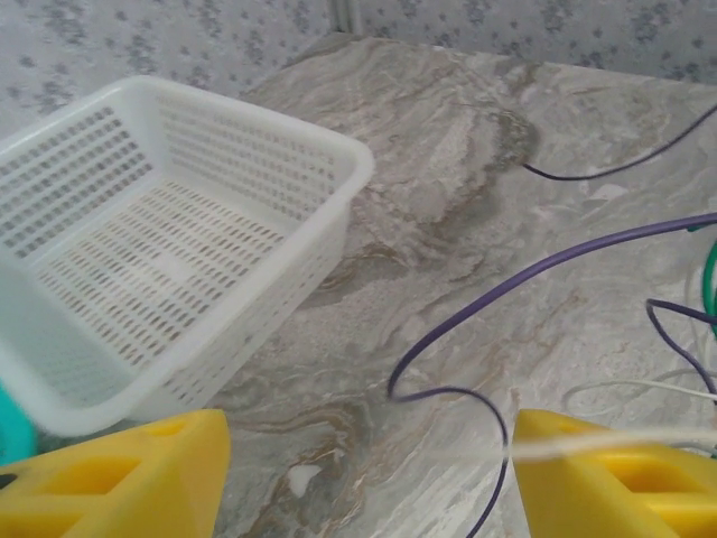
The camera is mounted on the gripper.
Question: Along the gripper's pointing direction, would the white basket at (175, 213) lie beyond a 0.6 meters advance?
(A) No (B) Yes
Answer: (A)

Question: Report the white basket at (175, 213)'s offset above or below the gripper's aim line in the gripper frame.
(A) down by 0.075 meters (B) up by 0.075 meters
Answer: (A)

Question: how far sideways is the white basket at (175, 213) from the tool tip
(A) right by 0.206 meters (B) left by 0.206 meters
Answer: (B)

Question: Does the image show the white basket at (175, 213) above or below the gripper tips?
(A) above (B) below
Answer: (A)

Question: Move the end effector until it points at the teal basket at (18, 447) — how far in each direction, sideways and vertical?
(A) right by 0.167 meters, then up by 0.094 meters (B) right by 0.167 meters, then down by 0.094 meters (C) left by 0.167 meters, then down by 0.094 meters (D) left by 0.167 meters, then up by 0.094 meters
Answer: (C)

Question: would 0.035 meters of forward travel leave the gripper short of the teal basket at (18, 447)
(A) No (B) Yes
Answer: (B)

